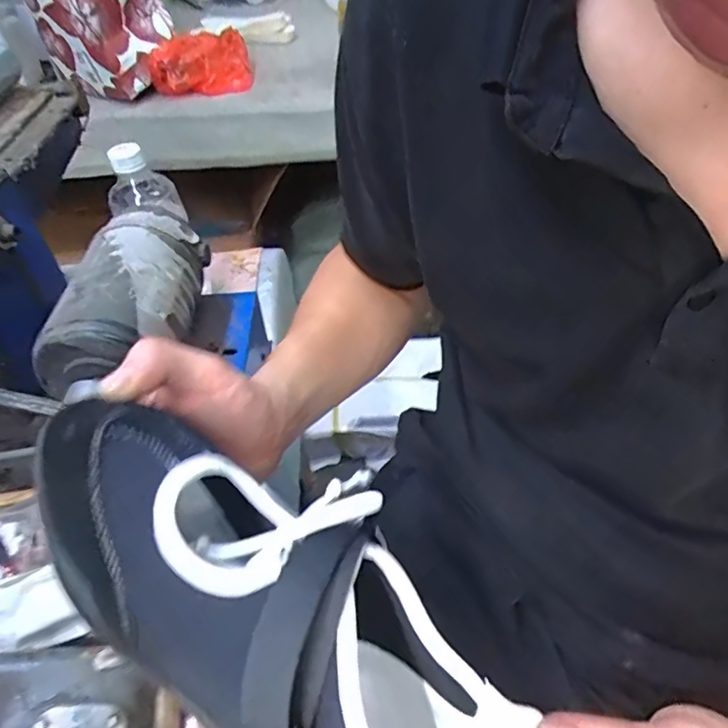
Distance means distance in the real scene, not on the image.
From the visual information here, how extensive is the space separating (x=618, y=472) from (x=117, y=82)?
39.82 inches

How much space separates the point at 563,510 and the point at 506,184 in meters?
0.229

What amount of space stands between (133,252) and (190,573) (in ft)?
0.895

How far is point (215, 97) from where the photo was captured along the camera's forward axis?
3.464 feet

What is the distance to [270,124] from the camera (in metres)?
1.115

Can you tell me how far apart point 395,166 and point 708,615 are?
334 mm

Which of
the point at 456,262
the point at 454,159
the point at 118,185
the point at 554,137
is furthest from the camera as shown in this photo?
the point at 118,185

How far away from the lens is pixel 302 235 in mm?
1423

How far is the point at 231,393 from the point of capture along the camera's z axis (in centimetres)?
28.5

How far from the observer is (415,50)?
0.256 m

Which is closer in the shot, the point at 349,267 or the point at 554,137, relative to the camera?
the point at 554,137

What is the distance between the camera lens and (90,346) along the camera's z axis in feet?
1.115

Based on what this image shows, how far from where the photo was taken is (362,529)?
21.3 cm

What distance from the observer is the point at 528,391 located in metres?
0.305

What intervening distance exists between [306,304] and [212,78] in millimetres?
800

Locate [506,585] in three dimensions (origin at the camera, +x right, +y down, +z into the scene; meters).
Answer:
(0.099, 0.154, 0.376)

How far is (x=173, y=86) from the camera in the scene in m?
0.987

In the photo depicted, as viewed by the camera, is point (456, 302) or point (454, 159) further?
point (456, 302)

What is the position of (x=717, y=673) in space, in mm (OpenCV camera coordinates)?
(224, 195, 341)

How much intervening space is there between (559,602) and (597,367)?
192 millimetres

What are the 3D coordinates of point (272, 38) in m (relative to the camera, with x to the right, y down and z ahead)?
(-0.202, -0.718, 1.189)

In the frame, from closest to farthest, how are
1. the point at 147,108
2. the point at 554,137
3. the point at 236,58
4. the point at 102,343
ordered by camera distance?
the point at 554,137, the point at 102,343, the point at 147,108, the point at 236,58

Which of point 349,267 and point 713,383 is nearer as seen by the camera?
point 713,383
